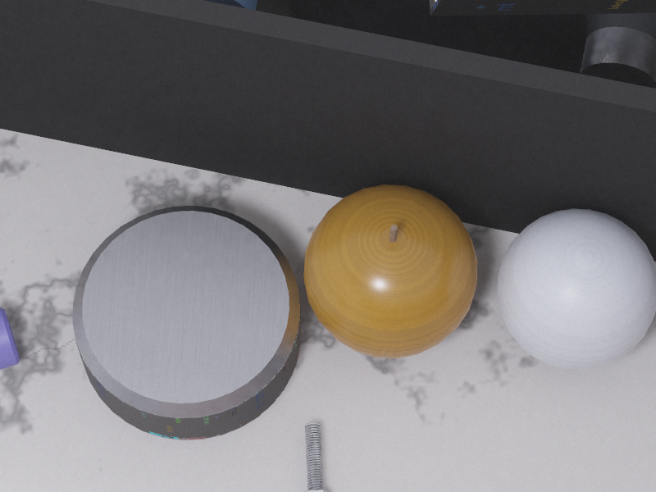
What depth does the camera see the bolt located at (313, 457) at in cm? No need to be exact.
74 cm

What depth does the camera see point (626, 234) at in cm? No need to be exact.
73 cm

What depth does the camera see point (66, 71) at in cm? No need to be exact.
74 cm

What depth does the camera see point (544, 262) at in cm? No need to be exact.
72 cm

